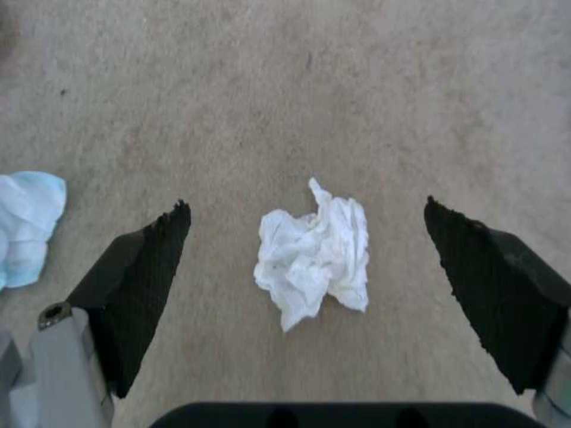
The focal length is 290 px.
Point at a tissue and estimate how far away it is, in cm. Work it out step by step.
Pixel: (312, 258)
Endpoints: (255, 266), (368, 236)
Apparent span = √((368 − 255)² + (266 − 236)²) = 117 px
True span ≈ 11.1 cm
Distance from the camera = focal length × true span ÷ apparent span = 290 × 11.1 ÷ 117 = 27.5 cm
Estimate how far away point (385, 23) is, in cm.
36.4
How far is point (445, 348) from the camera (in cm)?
26.0
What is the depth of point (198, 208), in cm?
31.1
